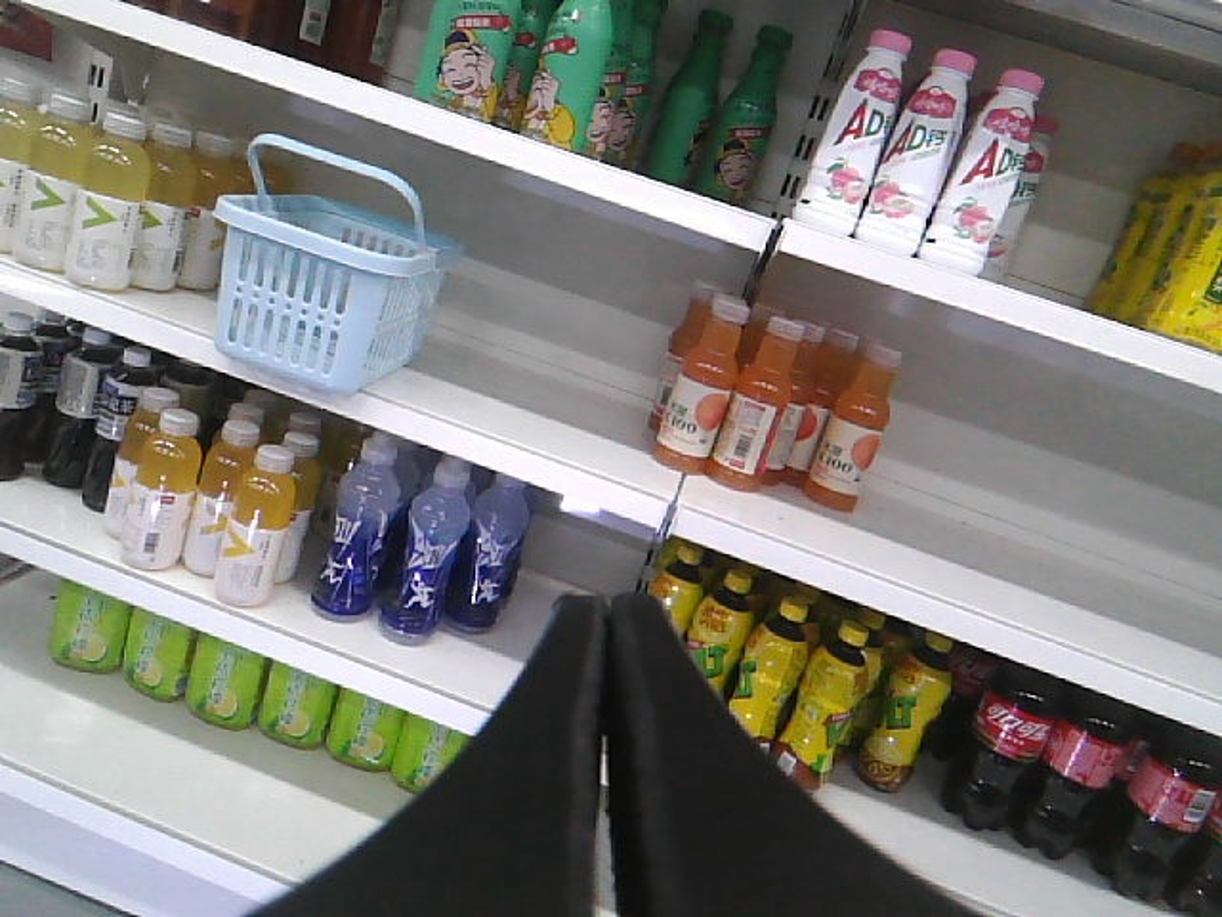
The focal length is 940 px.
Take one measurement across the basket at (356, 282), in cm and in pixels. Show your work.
Physical size ≈ 24.0 cm
Opposite edges: (228, 232), (432, 312)
Apparent size = √((432 − 228)² + (312 − 232)²) = 219 px
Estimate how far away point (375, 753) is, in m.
1.250
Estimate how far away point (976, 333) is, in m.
1.189
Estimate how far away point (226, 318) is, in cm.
92.4
